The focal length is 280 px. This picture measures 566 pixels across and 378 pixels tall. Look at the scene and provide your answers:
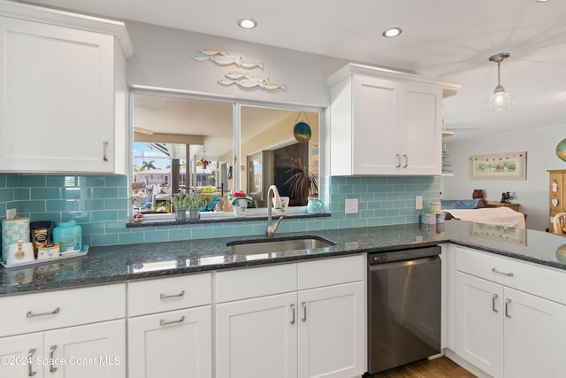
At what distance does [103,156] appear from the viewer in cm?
151

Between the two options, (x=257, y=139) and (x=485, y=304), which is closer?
(x=485, y=304)

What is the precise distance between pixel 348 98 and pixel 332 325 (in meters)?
1.59

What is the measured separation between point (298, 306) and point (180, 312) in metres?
0.63

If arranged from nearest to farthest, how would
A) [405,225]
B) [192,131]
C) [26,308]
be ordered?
[26,308] < [192,131] < [405,225]

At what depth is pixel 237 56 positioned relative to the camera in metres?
2.12

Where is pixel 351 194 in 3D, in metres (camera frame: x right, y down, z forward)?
(0.61, 0.05, 2.50)

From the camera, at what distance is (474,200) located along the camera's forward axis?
6633 mm

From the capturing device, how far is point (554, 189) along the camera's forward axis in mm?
5699

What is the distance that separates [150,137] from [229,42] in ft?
3.01

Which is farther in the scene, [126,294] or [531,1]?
[531,1]

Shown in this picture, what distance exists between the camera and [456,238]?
77.8 inches

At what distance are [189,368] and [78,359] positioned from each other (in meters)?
0.49

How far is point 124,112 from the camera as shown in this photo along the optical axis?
1.79 metres

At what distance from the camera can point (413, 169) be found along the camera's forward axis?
2.32 meters

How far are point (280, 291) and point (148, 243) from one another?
0.96m

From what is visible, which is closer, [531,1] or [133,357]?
[133,357]

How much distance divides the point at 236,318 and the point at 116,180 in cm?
118

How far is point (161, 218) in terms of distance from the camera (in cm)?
206

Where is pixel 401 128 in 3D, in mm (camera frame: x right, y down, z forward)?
(946, -482, 2260)

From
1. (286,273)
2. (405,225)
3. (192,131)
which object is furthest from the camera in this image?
(405,225)

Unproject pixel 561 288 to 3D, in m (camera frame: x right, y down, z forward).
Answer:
(1.37, 0.49, 1.39)

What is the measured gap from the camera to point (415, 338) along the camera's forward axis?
187cm
